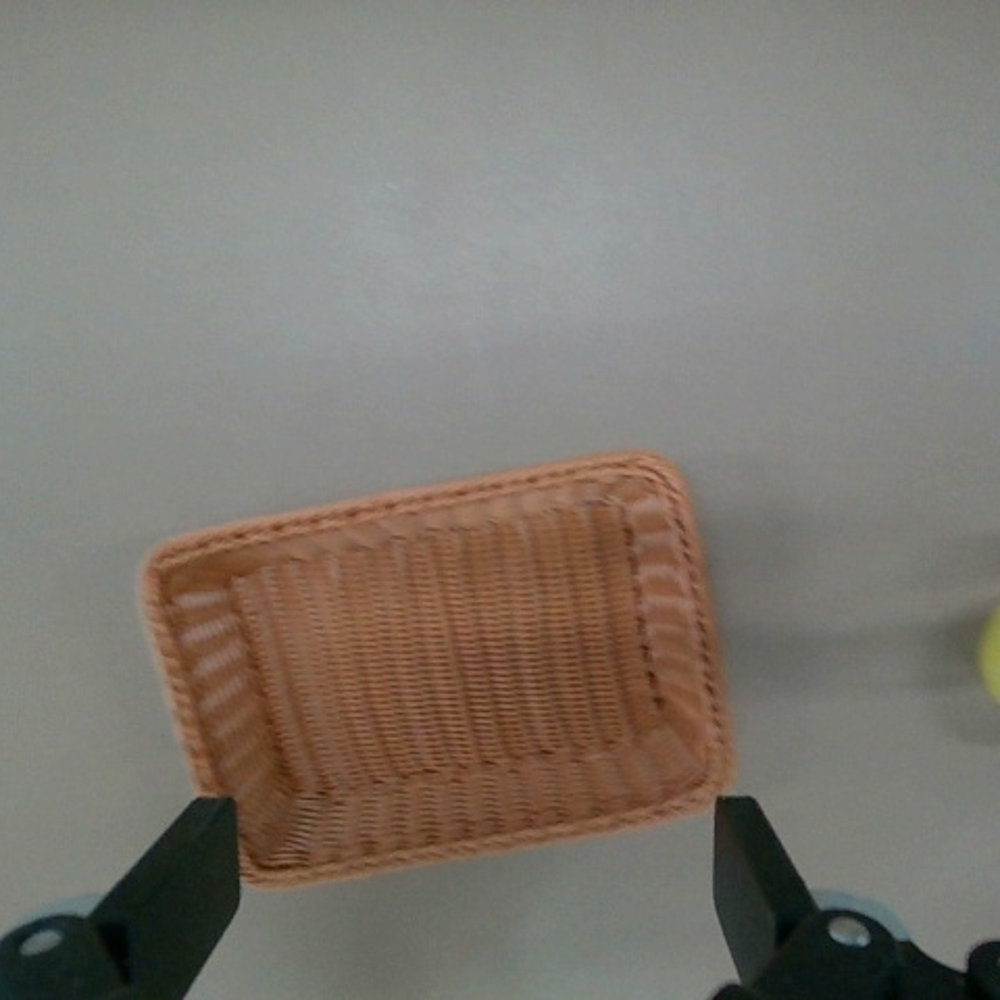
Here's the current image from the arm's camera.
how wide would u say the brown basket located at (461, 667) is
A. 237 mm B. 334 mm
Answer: A. 237 mm
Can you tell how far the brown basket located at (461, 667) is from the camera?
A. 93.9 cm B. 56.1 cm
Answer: B. 56.1 cm
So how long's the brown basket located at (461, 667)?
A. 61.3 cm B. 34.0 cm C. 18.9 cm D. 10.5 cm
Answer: B. 34.0 cm
